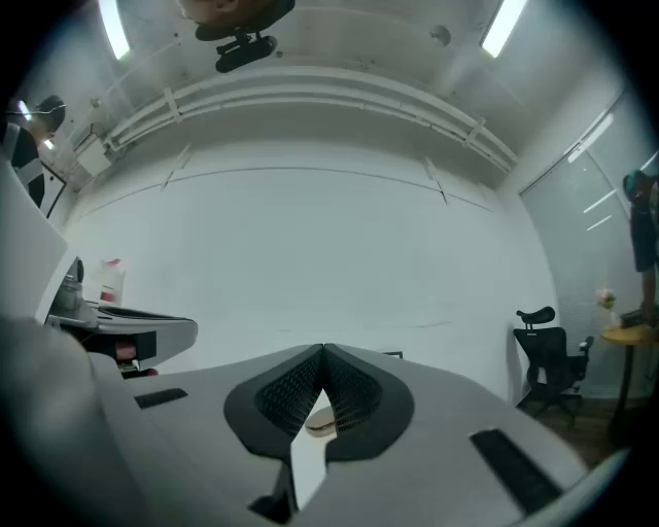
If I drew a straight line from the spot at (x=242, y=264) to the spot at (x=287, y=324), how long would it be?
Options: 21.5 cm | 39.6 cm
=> 39.6 cm
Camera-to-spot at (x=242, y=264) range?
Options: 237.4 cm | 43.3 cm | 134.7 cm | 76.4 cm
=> 76.4 cm
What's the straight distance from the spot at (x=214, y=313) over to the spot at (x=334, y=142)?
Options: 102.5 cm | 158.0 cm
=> 158.0 cm
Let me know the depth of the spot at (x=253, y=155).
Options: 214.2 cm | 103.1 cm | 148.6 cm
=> 103.1 cm
